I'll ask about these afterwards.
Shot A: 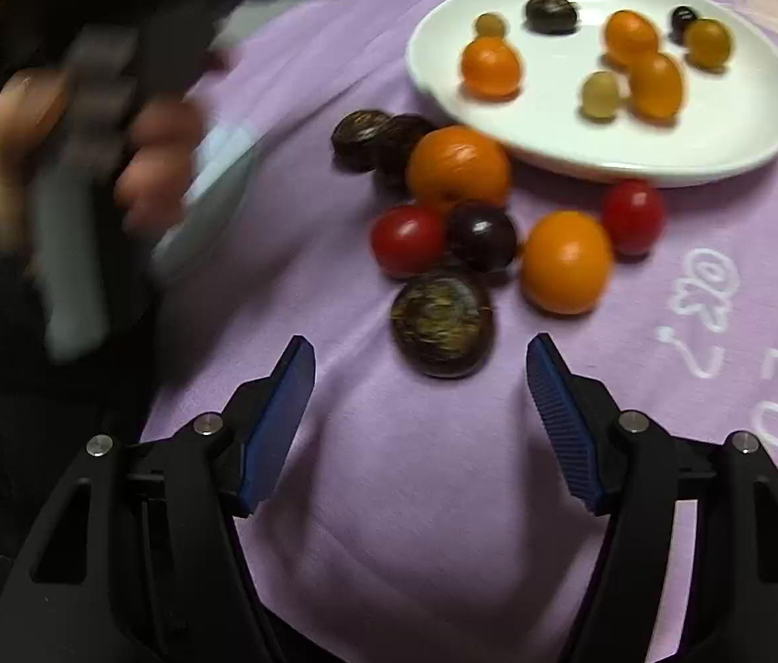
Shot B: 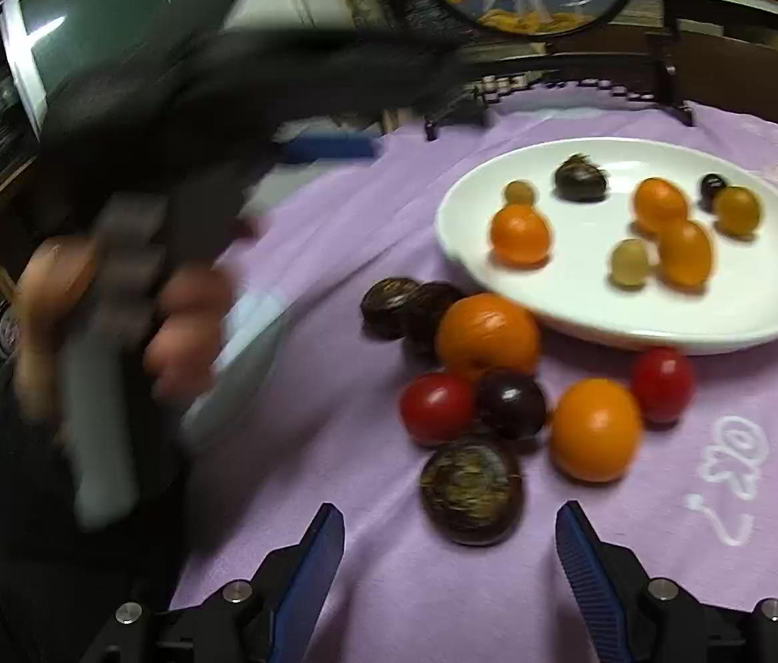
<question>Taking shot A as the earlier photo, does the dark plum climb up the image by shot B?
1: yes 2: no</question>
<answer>2</answer>
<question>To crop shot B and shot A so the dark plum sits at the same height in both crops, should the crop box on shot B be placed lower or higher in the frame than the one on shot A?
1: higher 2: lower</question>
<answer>2</answer>
